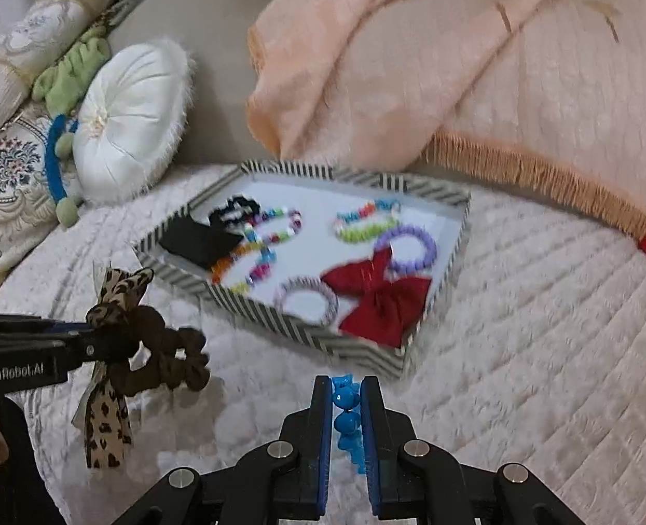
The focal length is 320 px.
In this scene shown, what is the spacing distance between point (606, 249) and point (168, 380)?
1.572 ft

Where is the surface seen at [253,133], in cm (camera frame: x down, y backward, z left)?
(-21.9, -49.9, 11.6)

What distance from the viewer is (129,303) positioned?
15.8 centimetres

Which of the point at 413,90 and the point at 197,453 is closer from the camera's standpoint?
the point at 197,453

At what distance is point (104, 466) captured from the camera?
0.425 ft

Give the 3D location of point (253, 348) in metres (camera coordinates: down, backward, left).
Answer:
(0.069, -0.249, 0.057)

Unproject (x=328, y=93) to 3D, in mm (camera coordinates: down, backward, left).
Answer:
(-265, -450, -5)

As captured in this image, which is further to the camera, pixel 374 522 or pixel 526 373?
pixel 526 373

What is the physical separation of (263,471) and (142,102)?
644 millimetres

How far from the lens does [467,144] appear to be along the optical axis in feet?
1.228

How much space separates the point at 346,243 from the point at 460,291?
12.7 cm

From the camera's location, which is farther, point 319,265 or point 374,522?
point 319,265

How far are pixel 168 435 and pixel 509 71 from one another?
1.694ft

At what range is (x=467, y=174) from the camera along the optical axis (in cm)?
40.6

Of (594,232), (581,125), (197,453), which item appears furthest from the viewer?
(594,232)

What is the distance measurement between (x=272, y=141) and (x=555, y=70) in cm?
45.7

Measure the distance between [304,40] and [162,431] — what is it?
51.4cm

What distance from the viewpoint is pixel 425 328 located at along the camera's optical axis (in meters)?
0.243

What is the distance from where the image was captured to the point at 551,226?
0.329 meters

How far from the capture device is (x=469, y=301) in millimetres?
258

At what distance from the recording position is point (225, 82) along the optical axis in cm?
54.5

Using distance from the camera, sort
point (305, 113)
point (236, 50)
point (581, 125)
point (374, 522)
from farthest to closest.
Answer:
point (236, 50) → point (305, 113) → point (581, 125) → point (374, 522)

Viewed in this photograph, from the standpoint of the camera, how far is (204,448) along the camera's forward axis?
183mm
